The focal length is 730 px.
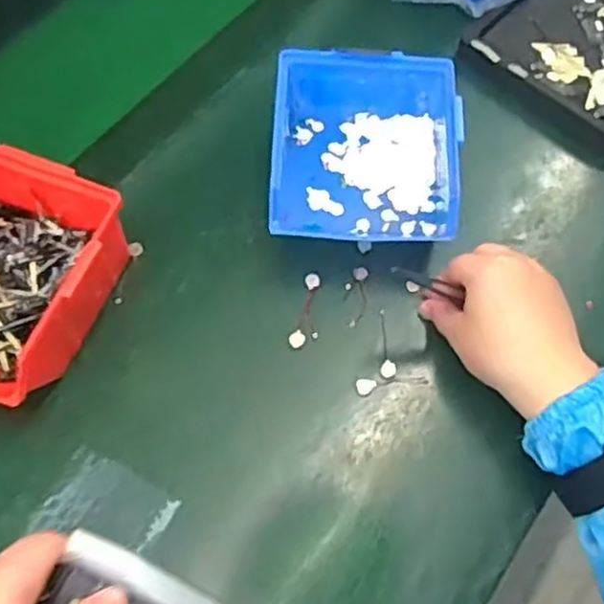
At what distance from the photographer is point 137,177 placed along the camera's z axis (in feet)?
1.723

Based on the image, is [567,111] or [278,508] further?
[567,111]

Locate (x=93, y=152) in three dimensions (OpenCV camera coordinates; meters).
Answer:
(-0.145, -0.105, 0.530)

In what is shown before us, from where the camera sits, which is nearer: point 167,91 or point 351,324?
point 351,324

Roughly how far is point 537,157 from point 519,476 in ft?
0.869

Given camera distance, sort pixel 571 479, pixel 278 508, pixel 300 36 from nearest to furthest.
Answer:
1. pixel 571 479
2. pixel 278 508
3. pixel 300 36

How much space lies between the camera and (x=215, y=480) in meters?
0.445

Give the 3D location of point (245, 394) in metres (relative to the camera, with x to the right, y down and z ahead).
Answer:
(-0.035, 0.058, 0.470)

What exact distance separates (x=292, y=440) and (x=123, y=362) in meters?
0.118

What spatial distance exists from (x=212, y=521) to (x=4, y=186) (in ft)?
0.826

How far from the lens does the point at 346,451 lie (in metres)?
0.445

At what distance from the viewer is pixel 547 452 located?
38.6 cm

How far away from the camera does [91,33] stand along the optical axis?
59.3 centimetres

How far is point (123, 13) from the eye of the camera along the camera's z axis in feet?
1.987

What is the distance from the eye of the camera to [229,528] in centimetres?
43.1

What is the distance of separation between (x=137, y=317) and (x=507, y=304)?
0.237 m

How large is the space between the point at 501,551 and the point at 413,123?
0.305 m

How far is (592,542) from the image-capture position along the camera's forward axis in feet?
1.248

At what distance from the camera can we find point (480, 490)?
42.9cm

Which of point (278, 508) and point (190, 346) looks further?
point (190, 346)

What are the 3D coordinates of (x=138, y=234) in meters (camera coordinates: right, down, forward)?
(-0.110, -0.046, 0.511)

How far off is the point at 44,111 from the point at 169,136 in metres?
0.090

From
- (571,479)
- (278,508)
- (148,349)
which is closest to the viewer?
(571,479)
